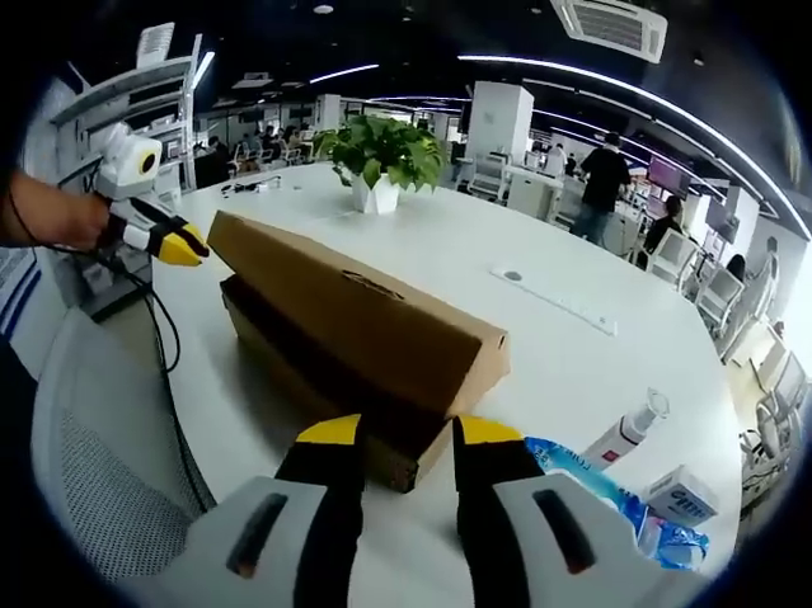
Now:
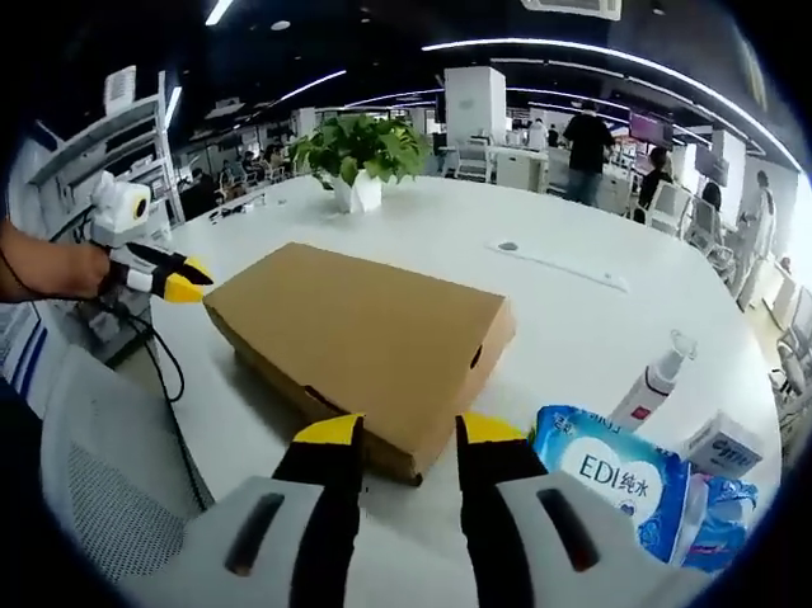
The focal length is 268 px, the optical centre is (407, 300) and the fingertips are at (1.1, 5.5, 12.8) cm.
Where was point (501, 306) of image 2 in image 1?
[500, 340]
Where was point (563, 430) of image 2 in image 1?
[541, 460]
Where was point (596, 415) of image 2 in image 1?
[571, 452]
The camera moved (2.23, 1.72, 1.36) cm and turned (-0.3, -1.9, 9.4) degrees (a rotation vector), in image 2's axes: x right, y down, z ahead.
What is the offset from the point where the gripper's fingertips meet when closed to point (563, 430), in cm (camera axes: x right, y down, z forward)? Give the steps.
Same point in image 1: (541, 460)
Lens distortion: too large to triangulate
Depth ≈ 16.1 cm
Right of the camera ≈ 11.9 cm
Down from the camera ≈ 10.0 cm
Offset = (right, down, depth) - fingertips = (11.9, 10.0, 16.1) - (1.1, 5.5, 12.8) = (10.8, 4.5, 3.3) cm
Between the fingers? no
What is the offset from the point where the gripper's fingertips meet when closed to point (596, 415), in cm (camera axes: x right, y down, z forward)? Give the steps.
Same point in image 1: (571, 452)
Lens distortion: too large to triangulate
Depth ≈ 15.9 cm
Right of the camera ≈ 15.0 cm
Down from the camera ≈ 9.2 cm
Offset = (right, down, depth) - fingertips = (15.0, 9.2, 15.9) - (1.1, 5.5, 12.8) = (13.9, 3.7, 3.1) cm
Between the fingers? no
